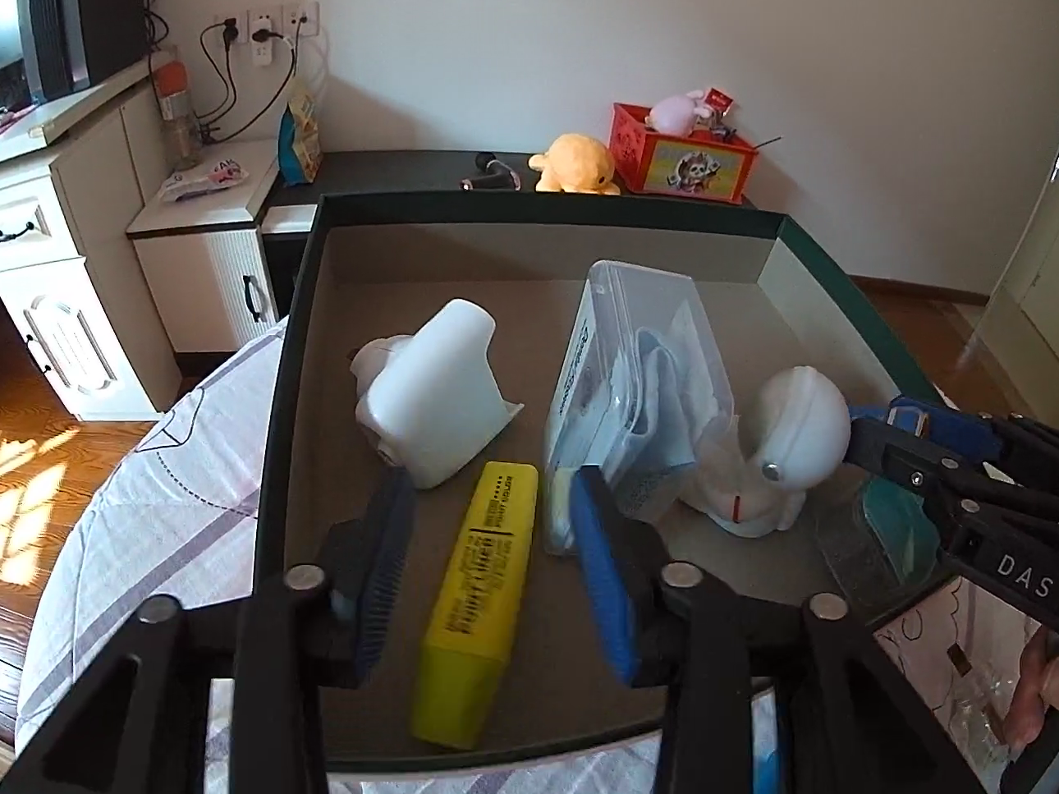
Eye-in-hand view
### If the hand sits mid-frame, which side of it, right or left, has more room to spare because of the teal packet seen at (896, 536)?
left

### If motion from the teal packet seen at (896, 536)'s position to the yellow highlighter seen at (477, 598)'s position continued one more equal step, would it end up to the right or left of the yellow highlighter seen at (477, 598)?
left

